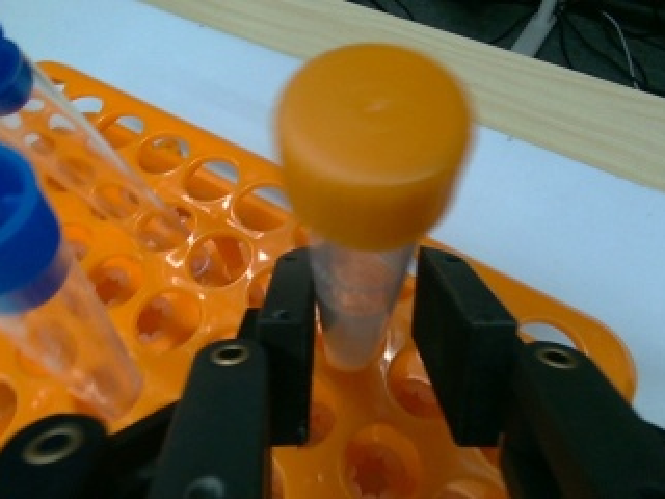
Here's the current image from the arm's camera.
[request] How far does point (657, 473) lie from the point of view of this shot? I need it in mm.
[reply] 49 mm
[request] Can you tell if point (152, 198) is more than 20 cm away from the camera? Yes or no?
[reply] No
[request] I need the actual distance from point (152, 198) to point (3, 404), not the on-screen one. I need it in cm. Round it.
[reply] 7 cm
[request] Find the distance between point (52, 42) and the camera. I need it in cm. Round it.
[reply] 28 cm
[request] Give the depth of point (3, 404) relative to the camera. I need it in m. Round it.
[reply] 0.11 m
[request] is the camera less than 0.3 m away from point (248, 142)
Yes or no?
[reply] Yes
